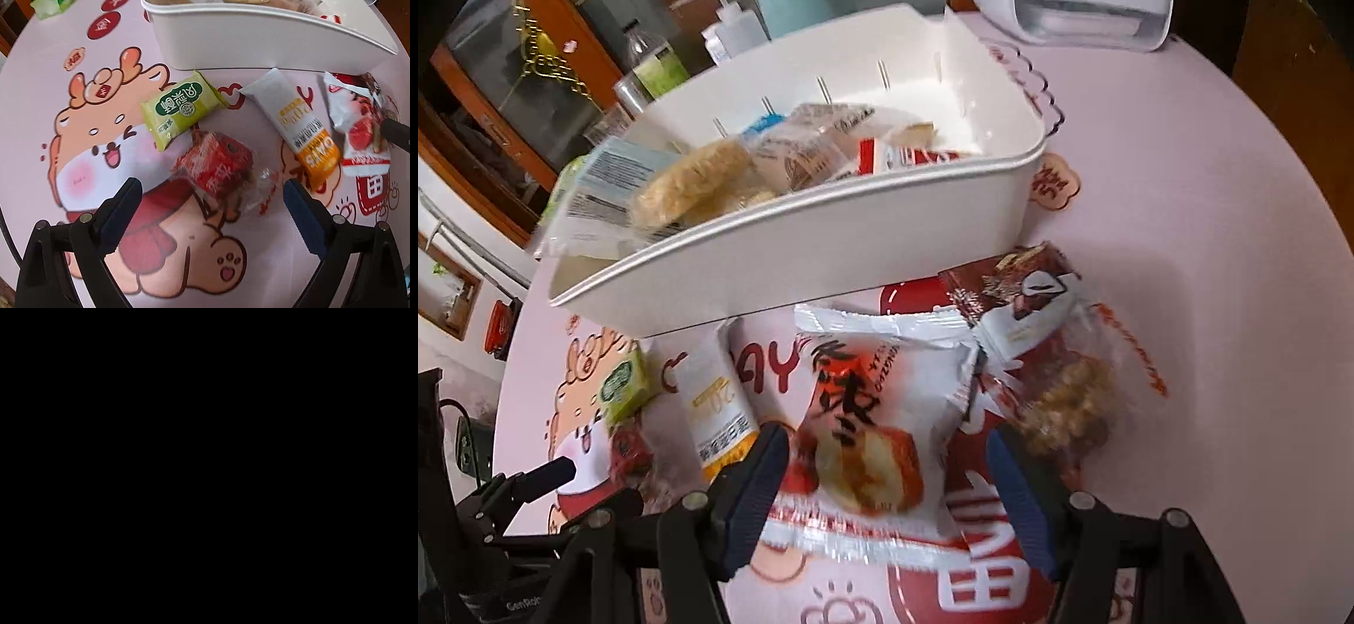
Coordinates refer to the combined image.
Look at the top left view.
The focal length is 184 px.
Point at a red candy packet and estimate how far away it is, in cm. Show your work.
Location: (218, 166)
Endpoints: (201, 189), (232, 138)
Size in pixels = √((232 − 201)² + (189 − 138)²) = 60 px
Physical size ≈ 4.5 cm
Depth = focal length × physical size ÷ size in pixels = 184 × 4.5 ÷ 60 = 13.8 cm
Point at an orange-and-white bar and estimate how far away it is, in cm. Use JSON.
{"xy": [297, 124], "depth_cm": 15.4}
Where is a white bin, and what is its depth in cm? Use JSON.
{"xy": [241, 37], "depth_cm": 13.7}
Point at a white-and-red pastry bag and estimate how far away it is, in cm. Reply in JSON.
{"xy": [357, 130], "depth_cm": 13.3}
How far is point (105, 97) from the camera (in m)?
0.170
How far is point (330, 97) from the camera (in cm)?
16.8
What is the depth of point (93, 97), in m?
0.169
